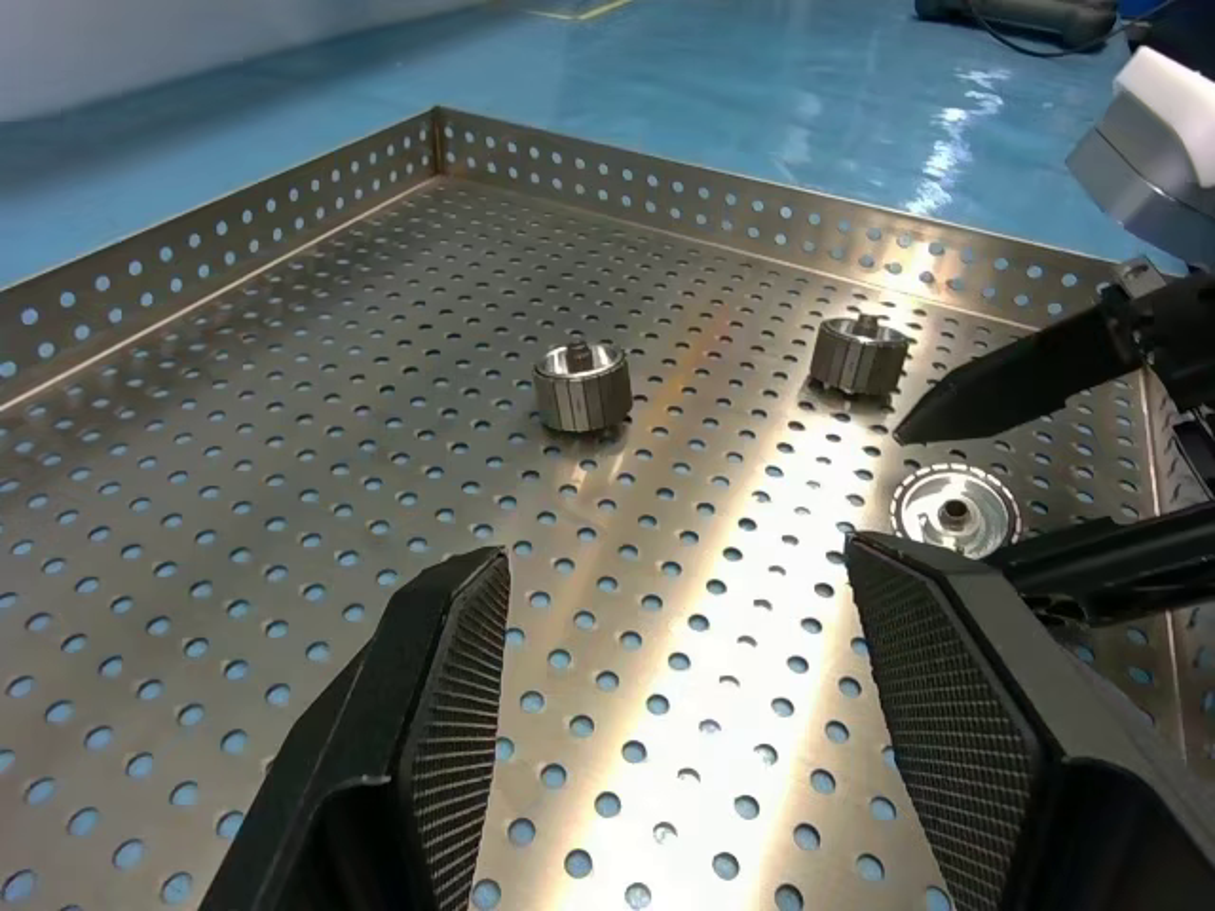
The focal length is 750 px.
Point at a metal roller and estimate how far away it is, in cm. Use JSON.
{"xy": [859, 359], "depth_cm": 29.0}
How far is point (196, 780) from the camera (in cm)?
17.9
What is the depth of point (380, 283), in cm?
34.2
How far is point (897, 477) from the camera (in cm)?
26.3
